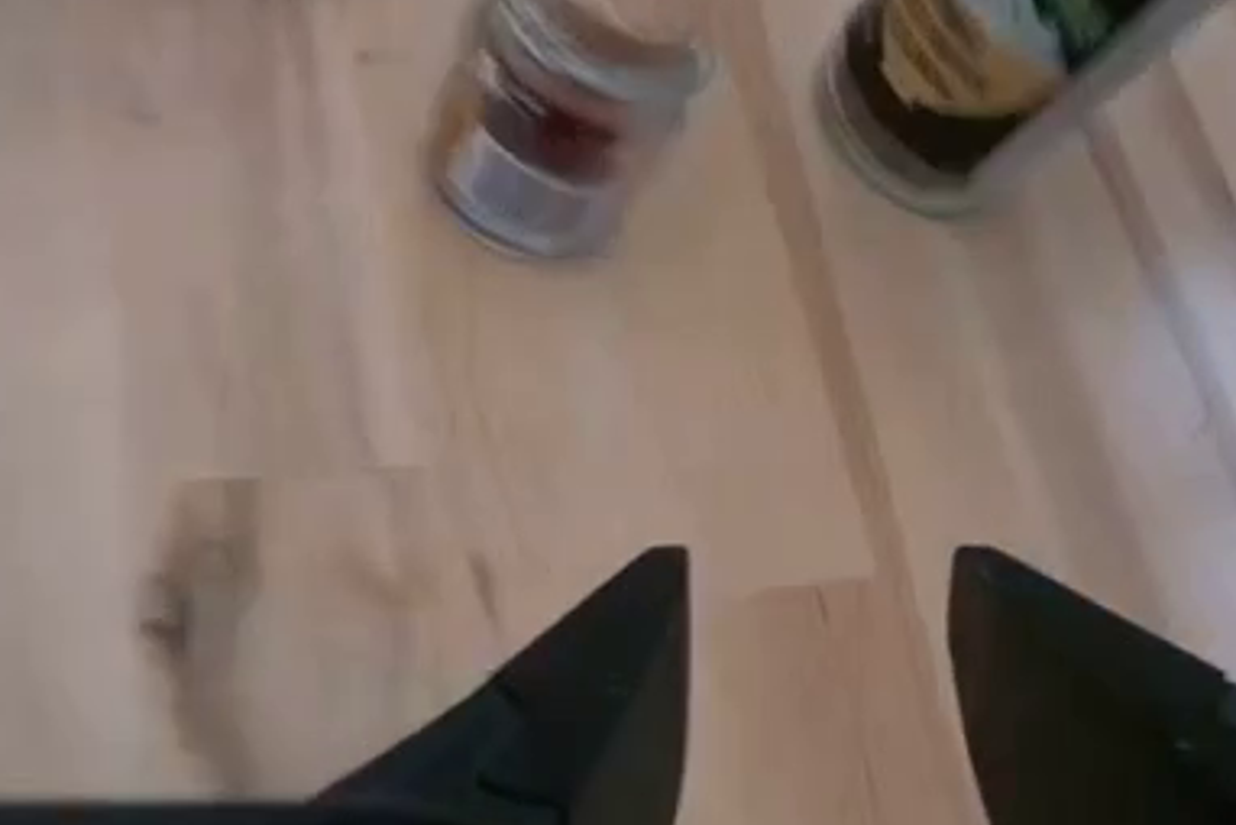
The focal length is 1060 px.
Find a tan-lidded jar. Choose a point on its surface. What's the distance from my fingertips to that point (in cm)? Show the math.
Where the fingertips would meet: at (832, 603), depth ≈ 10.9 cm
Tan-lidded jar: at (577, 82), depth ≈ 16.3 cm
Forward = object depth − fingertip depth = 16.3 − 10.9 = 5.4 cm
Right of the fingertips ≈ -3.4 cm
Down from the fingertips ≈ -7.1 cm
Straight-line distance = √(forward² + right² + down²) = √(5.4² + (-3.4)² + (-7.1)²) = 9.5 cm
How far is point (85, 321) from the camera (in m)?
0.16
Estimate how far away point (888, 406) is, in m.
0.23
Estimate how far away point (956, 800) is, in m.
0.20
